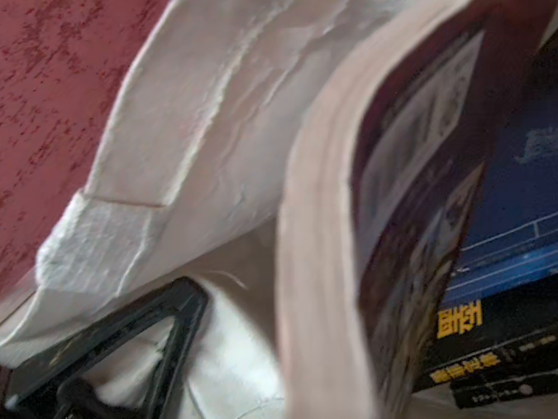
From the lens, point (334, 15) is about 0.12 m away.
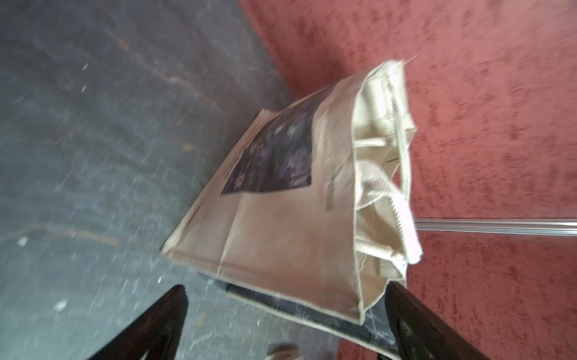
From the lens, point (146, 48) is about 0.33 m away.
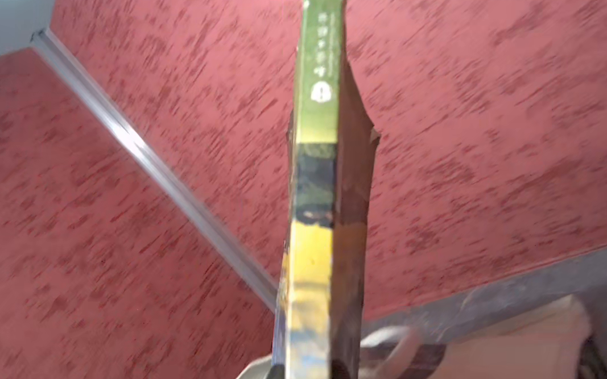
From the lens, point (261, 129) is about 0.73 m away.
